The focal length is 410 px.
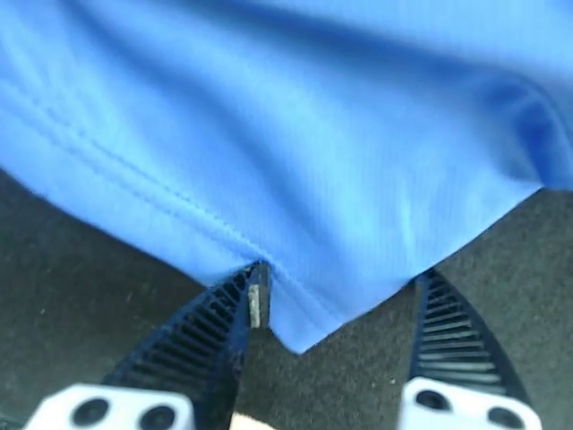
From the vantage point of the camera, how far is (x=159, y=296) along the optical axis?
0.137 m

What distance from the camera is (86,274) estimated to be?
5.30 inches

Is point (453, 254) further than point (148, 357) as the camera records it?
Yes

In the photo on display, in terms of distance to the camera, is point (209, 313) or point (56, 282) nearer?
point (209, 313)

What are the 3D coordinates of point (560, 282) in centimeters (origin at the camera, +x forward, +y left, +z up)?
(12.6, -8.6, -2.3)

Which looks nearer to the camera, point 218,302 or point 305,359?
point 218,302

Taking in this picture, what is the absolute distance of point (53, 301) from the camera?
14.2 cm

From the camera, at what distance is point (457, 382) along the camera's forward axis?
8.2cm

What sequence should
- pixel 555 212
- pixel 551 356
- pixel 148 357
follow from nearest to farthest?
pixel 148 357, pixel 555 212, pixel 551 356

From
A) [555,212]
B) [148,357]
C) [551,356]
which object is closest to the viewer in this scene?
[148,357]

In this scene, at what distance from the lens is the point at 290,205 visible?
0.120 meters

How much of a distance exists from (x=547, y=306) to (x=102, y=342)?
6.05 inches

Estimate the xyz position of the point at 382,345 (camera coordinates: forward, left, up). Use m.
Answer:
(0.143, -0.035, -0.048)

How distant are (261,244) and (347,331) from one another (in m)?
0.044

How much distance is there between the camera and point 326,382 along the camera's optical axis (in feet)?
0.504

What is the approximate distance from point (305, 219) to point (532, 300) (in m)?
0.078

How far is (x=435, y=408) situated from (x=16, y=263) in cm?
13.1

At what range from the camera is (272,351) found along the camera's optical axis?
148 millimetres

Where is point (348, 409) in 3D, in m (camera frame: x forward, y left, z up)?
(0.160, -0.026, -0.079)

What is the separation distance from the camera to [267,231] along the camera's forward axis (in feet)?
0.406

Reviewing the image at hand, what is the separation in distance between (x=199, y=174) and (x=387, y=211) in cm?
5.5

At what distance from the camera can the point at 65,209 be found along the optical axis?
0.399 ft

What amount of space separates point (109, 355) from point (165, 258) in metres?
0.056
